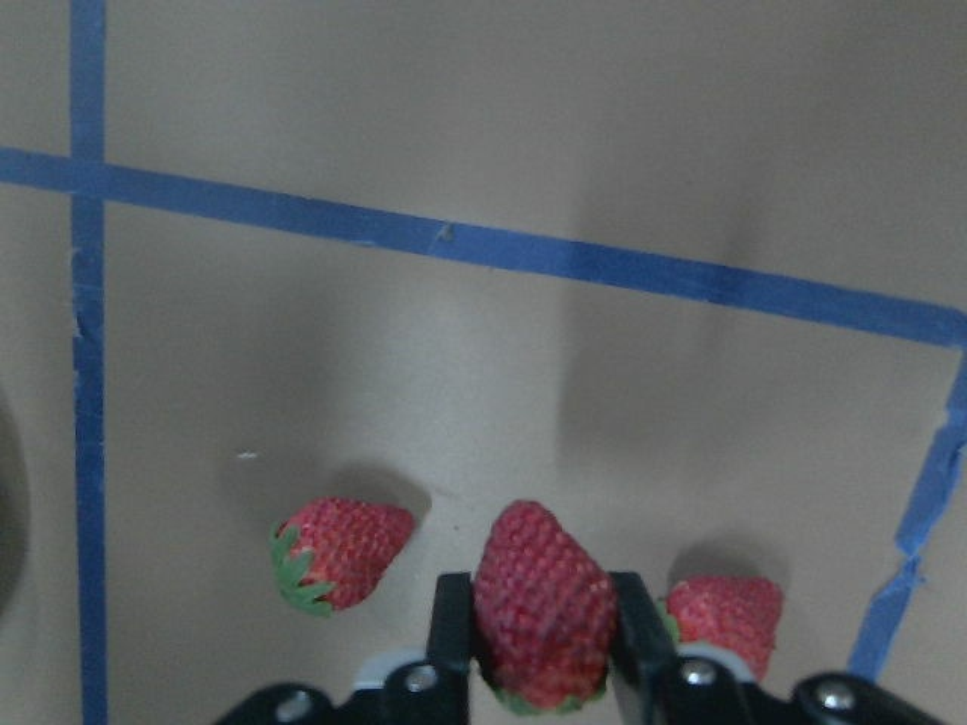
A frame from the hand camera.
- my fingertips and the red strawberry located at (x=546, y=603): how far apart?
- I'd put it at 34 mm.
